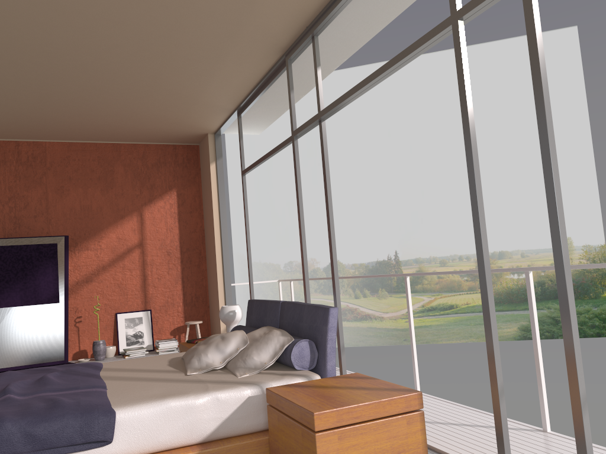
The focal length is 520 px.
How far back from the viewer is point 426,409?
391cm

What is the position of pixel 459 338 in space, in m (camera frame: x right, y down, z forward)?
(6.61, 4.71, 22.17)

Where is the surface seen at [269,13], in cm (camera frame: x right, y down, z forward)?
(-26, -164, 402)

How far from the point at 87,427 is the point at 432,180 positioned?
21639 mm

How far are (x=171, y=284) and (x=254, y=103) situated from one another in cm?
295

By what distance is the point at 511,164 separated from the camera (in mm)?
22002

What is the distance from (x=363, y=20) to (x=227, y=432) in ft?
10.7

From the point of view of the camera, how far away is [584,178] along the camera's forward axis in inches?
834

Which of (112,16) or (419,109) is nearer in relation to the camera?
(112,16)

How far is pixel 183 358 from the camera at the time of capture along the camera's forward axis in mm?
3845

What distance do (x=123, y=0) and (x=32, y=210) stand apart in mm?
4029

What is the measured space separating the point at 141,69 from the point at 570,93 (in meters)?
21.2

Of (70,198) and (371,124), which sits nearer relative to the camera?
(70,198)

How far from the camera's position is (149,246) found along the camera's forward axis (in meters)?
7.27

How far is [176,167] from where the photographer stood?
24.7 feet

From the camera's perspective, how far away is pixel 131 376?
3485 mm

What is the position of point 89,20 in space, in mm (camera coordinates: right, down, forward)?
(-1594, -1541, 3911)

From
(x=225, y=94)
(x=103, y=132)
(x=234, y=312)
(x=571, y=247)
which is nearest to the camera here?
(x=234, y=312)

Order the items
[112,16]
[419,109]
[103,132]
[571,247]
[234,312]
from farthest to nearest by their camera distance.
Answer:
[419,109] > [571,247] > [103,132] > [234,312] > [112,16]

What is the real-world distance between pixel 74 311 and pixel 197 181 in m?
2.42

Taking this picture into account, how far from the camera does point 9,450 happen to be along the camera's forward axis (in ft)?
7.78

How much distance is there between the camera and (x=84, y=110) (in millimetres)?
5882

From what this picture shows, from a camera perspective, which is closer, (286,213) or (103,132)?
(103,132)
